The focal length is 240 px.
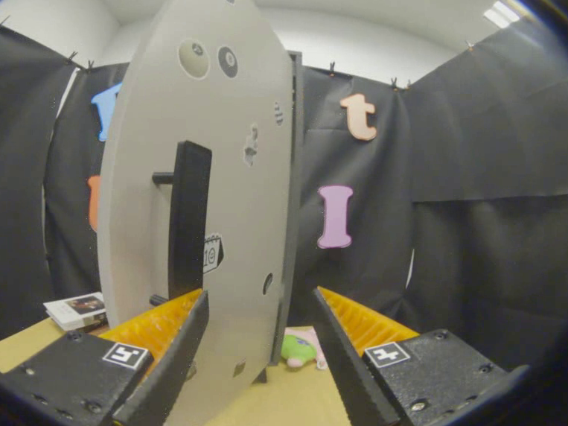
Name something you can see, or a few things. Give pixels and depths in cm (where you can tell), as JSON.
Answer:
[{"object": "booklet", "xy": [76, 310], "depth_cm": 49.4}, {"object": "shoe cabinet door", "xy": [231, 173]}, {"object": "desk", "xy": [283, 404]}]

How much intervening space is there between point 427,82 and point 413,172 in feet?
1.830

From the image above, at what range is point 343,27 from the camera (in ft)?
3.663

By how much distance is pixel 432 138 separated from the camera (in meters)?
0.924

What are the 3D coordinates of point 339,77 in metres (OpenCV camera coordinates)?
(0.315, -0.791, 1.036)

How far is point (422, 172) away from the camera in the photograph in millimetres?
998

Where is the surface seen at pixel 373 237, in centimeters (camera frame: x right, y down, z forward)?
(41.0, 13.0, 104.0)

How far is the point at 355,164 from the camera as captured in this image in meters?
1.023

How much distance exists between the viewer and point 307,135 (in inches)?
39.82

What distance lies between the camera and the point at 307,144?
3.308 feet

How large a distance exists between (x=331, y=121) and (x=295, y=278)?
2.702 feet

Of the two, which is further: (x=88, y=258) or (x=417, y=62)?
(x=417, y=62)

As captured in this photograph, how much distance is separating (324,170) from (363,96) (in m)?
0.508

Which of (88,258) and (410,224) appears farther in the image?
(410,224)

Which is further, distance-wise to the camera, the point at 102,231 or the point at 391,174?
the point at 391,174

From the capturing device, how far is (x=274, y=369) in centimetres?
57.4

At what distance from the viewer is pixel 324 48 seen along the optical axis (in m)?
1.071

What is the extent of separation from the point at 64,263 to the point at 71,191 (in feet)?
1.304
